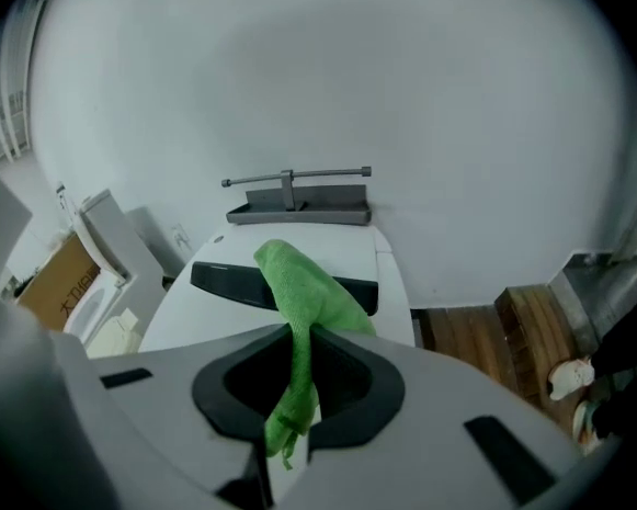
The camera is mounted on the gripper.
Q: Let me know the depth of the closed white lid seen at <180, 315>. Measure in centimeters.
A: 20.8 cm.
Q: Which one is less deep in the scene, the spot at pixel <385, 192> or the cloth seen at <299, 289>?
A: The cloth seen at <299, 289>.
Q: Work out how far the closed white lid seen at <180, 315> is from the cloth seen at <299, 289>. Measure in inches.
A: 9.5 in.
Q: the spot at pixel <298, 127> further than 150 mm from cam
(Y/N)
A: Y.
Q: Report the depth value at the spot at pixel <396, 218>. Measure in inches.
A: 14.7 in.
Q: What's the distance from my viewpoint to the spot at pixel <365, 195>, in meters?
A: 0.345 m.
